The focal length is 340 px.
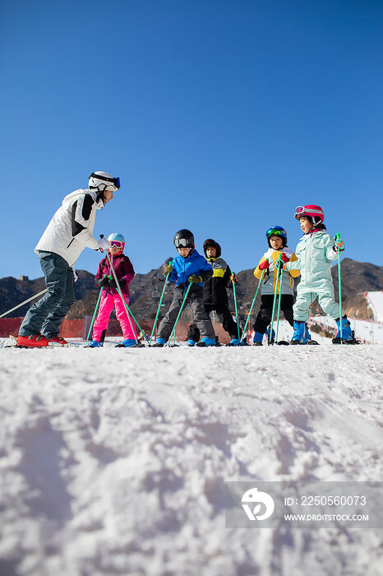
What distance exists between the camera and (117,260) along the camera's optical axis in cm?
547

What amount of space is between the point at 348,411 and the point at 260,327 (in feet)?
12.6

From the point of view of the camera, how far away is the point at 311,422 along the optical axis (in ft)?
4.43

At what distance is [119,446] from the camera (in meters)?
1.00

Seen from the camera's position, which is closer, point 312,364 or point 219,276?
point 312,364

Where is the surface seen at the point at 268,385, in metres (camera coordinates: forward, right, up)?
(1.57, 0.35, -0.44)

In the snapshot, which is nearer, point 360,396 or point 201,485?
point 201,485

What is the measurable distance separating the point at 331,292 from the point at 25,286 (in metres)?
46.2

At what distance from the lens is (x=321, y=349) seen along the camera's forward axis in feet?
9.54

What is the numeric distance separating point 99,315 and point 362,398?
4050 millimetres

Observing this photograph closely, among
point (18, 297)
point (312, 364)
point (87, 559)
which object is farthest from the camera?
point (18, 297)

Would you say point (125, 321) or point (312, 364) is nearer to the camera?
point (312, 364)

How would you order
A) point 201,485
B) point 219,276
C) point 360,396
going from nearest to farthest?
point 201,485 < point 360,396 < point 219,276

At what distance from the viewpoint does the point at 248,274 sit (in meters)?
70.0

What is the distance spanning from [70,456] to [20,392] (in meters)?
0.35

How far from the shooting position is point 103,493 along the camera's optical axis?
0.87 m

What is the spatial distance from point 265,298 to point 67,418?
4.66 meters

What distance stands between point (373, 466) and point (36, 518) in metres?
1.06

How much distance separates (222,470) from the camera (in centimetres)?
103

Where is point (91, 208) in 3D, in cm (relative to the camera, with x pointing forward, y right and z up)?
(349, -101, 80)

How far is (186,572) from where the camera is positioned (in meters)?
0.77

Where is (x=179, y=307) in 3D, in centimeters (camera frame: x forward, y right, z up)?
(459, -16, -26)

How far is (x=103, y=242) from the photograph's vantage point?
13.2ft
